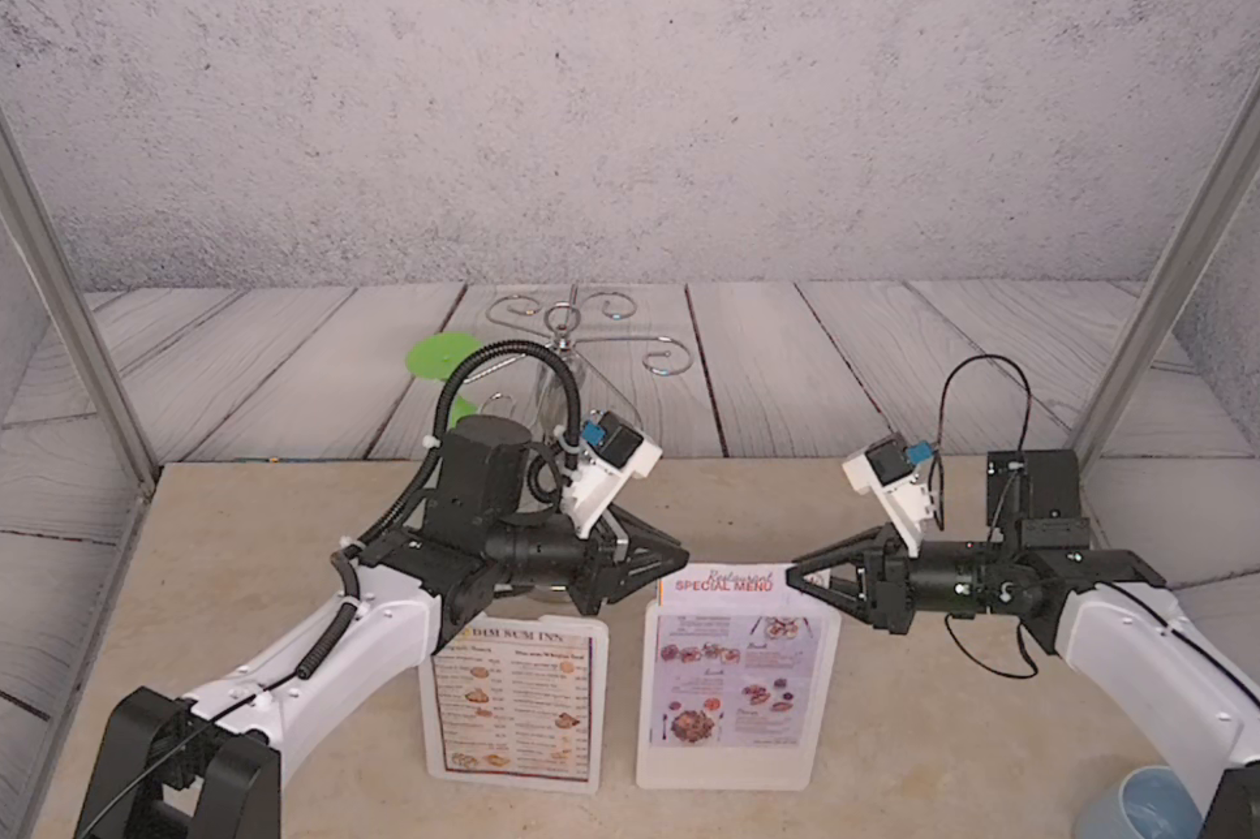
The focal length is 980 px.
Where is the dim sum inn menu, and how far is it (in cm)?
(516, 698), 88.3 cm
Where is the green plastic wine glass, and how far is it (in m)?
(433, 360), 0.940 m
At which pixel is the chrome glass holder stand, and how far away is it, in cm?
(564, 326), 91.0 cm
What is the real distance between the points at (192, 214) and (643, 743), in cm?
70.1
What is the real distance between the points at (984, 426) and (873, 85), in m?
0.492
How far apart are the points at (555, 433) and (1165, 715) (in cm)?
42.7
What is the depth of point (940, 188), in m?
0.997
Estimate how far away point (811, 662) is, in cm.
86.6
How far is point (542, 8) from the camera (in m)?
0.869
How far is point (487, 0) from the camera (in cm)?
86.7
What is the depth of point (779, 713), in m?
0.899
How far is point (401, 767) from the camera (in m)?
0.971
